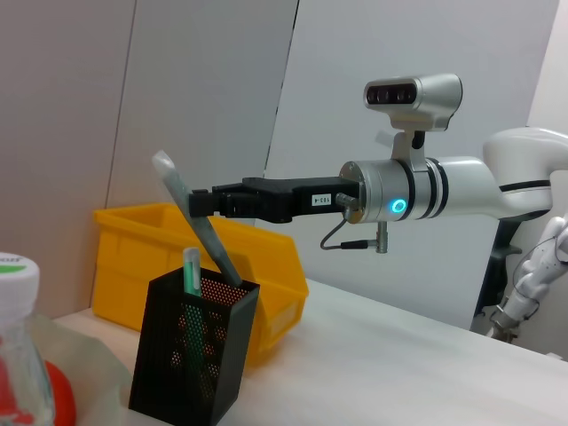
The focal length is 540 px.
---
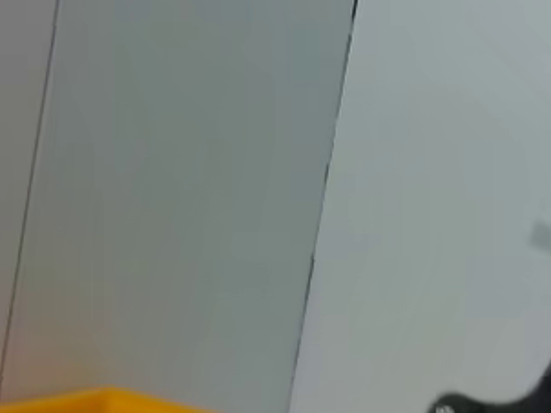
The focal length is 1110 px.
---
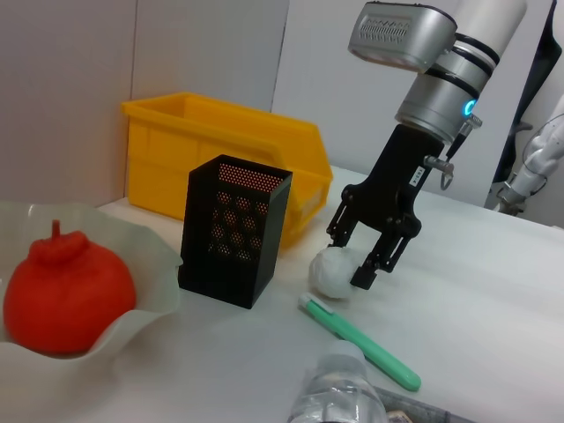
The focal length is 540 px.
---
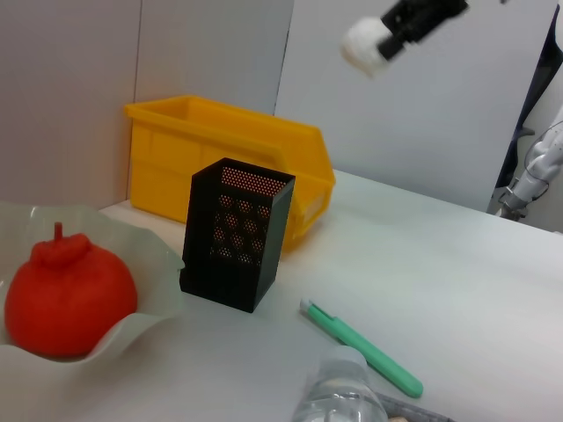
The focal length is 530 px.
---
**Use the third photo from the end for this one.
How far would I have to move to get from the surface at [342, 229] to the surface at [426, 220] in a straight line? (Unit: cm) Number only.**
7.5

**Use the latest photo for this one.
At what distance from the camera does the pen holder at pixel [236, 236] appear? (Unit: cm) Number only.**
44.7

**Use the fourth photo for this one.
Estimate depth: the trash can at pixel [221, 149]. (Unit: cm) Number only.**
55.9

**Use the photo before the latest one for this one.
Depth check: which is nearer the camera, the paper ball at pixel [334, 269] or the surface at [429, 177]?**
paper ball at pixel [334, 269]

